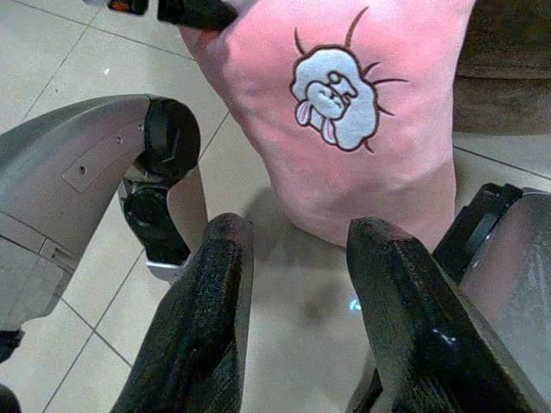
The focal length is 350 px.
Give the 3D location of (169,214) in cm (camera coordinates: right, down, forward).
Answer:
(-12.3, 1.3, 40.9)

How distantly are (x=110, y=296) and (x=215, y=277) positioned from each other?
2.346 ft

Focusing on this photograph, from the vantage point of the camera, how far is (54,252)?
255 mm

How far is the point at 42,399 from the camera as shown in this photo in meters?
0.68

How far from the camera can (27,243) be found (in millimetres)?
236

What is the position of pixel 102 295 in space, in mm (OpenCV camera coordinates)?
(-343, 184, 695)

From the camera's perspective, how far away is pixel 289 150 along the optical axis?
0.32 m

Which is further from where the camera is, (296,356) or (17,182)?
(296,356)

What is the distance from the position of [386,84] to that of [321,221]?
0.21 meters

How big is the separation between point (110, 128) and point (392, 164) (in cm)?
24.7

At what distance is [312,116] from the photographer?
278mm

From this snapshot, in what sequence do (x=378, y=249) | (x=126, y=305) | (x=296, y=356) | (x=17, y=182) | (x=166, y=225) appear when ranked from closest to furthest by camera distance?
(x=378, y=249) → (x=17, y=182) → (x=166, y=225) → (x=296, y=356) → (x=126, y=305)

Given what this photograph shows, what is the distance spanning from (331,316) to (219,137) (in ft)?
1.31

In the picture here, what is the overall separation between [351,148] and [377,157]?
22 mm

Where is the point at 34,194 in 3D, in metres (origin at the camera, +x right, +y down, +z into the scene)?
(-0.166, -0.006, 0.240)

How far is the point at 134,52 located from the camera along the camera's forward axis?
0.88m

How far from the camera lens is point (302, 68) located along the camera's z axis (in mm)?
245

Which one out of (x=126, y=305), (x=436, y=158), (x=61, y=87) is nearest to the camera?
(x=436, y=158)

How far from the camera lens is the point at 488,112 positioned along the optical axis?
454mm

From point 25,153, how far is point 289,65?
0.637 ft

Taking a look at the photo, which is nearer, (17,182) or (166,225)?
(17,182)

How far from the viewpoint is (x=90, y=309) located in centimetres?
69.6
